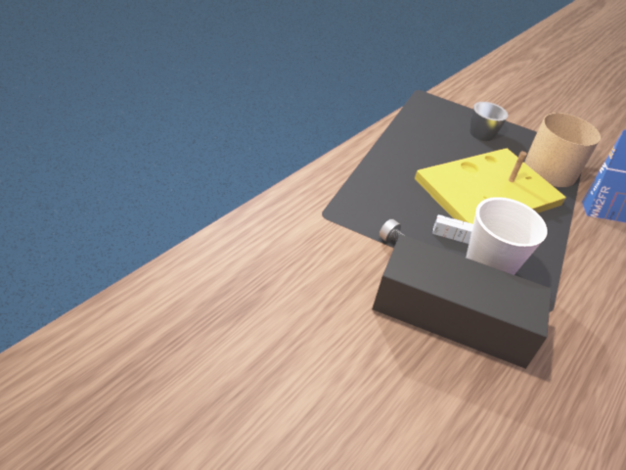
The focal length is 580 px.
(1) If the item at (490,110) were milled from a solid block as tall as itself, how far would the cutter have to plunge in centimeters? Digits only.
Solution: 4.7
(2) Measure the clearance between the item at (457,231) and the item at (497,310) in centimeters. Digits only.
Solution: 9.5
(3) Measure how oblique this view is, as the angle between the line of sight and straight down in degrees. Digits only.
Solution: 47
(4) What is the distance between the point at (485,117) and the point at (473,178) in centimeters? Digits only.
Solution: 14.4
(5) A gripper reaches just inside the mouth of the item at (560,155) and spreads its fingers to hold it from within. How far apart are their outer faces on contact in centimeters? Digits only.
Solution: 9.1
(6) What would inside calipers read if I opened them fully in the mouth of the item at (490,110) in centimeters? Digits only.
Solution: 5.2
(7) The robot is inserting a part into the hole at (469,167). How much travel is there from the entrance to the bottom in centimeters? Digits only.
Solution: 0.7
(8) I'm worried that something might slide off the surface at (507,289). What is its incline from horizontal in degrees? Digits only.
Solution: 0
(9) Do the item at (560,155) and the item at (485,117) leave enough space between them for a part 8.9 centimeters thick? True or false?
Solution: False
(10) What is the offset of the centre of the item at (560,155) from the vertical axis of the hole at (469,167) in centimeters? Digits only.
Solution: 16.4
